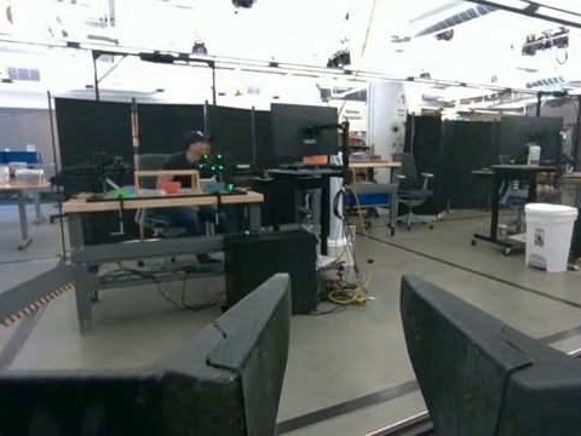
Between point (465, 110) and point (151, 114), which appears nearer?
point (151, 114)

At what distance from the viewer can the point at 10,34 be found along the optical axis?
3525 millimetres

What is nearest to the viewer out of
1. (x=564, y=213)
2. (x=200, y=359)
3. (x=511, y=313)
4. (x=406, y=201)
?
(x=200, y=359)

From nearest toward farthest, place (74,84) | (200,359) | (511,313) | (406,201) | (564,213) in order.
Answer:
1. (200,359)
2. (511,313)
3. (564,213)
4. (74,84)
5. (406,201)

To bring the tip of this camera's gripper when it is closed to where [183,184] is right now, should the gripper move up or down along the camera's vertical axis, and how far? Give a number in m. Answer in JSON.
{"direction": "up", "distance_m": 0.227}

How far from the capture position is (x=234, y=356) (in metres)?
0.063

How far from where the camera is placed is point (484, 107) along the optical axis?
5111 millimetres

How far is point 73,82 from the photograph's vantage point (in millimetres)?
3959

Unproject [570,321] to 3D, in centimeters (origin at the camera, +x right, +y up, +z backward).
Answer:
(184.2, -68.1, -245.4)

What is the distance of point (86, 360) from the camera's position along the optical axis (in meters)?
2.108

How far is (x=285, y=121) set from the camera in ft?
9.769

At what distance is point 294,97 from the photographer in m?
4.931

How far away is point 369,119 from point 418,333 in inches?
205.20

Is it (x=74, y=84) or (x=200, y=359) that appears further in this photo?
(x=74, y=84)

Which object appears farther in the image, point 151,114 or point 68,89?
point 68,89

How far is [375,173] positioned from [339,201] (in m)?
1.404

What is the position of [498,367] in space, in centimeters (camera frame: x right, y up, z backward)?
(3.2, -2.3, -5.9)

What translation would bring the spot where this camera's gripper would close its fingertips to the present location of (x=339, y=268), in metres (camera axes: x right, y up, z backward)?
(0.396, -0.399, -3.149)

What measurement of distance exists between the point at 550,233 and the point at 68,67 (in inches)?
186.98

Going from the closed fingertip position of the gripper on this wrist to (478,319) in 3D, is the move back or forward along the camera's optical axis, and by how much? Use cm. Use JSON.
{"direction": "back", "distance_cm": 3.4}

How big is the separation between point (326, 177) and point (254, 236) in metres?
1.013

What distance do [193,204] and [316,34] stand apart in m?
3.312

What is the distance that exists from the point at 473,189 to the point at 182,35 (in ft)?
12.972

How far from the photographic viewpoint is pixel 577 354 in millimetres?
481

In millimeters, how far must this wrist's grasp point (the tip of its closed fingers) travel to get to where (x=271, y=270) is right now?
2427

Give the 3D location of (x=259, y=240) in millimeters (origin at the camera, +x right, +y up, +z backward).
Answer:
(-187, -139, -2436)

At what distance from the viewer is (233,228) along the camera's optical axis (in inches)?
109.86
